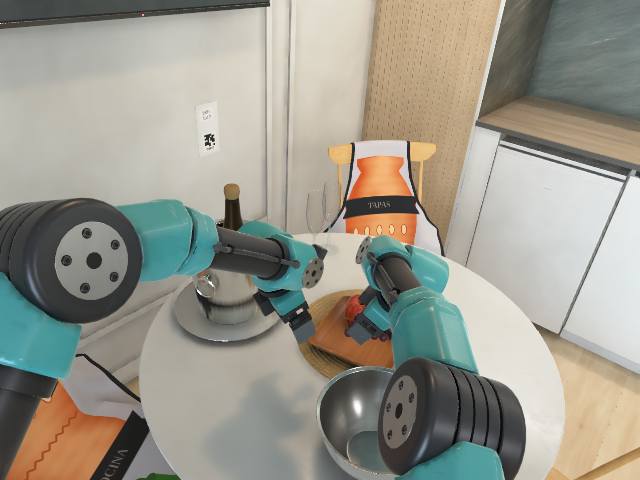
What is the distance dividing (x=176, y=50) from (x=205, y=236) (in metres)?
1.210

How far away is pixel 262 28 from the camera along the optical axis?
5.823 feet

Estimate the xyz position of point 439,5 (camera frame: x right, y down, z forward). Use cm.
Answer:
(50.4, -98.9, 204.2)

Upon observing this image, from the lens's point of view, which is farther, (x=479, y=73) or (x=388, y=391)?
(x=479, y=73)

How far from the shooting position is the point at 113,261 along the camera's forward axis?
0.432 meters

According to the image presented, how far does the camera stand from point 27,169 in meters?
1.331

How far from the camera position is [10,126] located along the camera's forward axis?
125.7cm

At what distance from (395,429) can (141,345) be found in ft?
5.513

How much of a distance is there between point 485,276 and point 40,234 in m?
2.266

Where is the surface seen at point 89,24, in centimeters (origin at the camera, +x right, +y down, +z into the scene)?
(-62.4, -58.3, 131.0)

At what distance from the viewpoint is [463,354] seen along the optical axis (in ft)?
1.617

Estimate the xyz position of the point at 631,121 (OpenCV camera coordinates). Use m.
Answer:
(1.431, -0.544, 2.223)

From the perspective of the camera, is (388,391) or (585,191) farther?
(585,191)

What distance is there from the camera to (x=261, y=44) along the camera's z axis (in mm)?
1801

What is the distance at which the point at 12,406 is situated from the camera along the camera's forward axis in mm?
378

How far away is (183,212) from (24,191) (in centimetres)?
106.8

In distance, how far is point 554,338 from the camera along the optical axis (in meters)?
2.282

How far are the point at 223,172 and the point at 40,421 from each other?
1059 millimetres

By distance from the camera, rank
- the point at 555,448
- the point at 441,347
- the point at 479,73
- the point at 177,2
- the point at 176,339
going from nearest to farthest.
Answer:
the point at 441,347
the point at 555,448
the point at 176,339
the point at 177,2
the point at 479,73

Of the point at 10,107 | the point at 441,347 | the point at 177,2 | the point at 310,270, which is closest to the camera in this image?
the point at 441,347

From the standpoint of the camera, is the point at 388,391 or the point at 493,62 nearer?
the point at 388,391

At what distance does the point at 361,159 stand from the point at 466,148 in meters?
0.627

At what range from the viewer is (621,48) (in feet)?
7.148
